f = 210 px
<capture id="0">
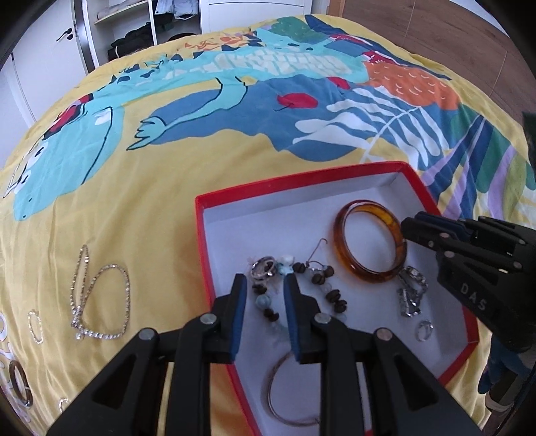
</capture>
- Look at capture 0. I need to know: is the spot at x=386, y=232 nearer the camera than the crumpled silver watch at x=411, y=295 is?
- No
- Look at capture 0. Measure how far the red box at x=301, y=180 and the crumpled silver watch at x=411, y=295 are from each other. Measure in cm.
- 13.7 cm
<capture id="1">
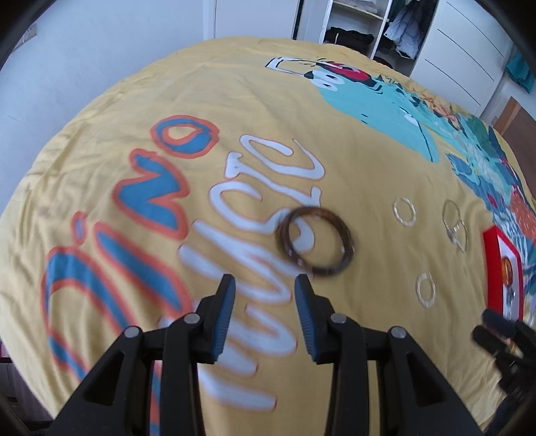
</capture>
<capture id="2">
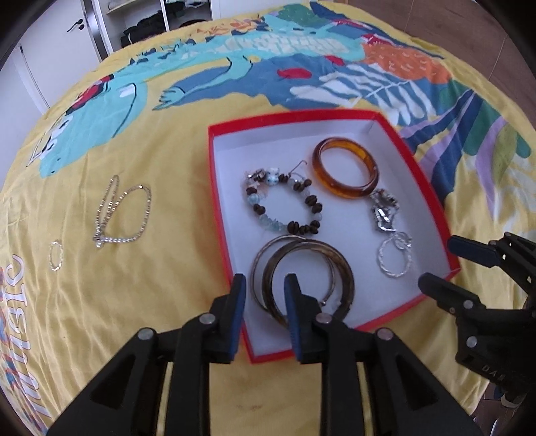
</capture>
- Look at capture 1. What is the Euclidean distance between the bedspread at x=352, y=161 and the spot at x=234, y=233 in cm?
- 19.2 cm
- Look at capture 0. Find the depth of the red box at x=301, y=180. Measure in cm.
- 15.1 cm
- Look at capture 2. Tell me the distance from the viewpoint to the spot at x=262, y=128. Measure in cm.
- 19.5 cm
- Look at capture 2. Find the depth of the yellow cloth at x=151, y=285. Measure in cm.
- 15.6 cm
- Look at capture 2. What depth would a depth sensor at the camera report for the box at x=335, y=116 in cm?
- 19.8 cm
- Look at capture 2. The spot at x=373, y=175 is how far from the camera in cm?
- 19.1 cm
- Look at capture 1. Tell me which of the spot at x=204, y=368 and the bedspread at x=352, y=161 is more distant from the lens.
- The bedspread at x=352, y=161
